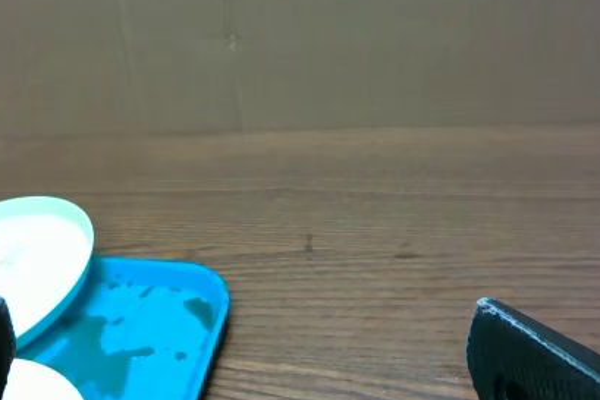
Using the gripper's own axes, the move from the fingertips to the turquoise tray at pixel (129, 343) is 7.7 cm left, 19.0 cm down and 17.3 cm forward.
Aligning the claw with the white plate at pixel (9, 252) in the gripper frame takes 20.5 cm left and 18.8 cm down.
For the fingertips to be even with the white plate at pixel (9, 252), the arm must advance 27.2 cm.
